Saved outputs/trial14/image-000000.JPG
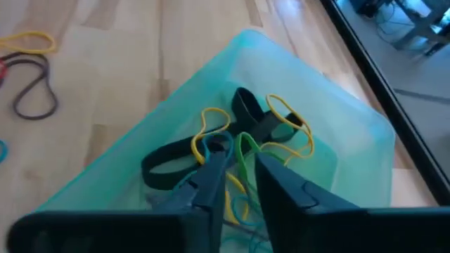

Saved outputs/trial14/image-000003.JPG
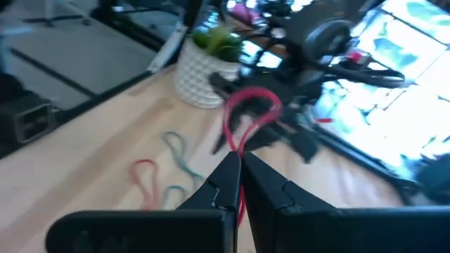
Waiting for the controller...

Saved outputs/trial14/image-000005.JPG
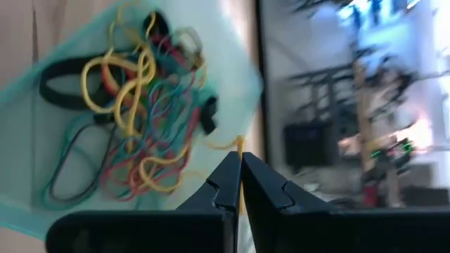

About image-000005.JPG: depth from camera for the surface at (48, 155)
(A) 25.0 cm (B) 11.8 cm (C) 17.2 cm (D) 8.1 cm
(C)
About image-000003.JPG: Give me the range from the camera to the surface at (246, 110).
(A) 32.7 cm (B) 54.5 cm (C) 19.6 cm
(A)
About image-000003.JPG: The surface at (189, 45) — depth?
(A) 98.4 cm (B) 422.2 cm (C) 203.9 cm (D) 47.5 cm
(D)
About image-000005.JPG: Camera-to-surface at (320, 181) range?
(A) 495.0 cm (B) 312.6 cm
(B)
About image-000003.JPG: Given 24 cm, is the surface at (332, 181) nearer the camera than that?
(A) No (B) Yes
(A)
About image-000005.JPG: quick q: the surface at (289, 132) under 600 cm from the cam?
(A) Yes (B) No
(A)
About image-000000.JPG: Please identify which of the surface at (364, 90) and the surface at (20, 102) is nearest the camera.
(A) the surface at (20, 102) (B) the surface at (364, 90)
(A)
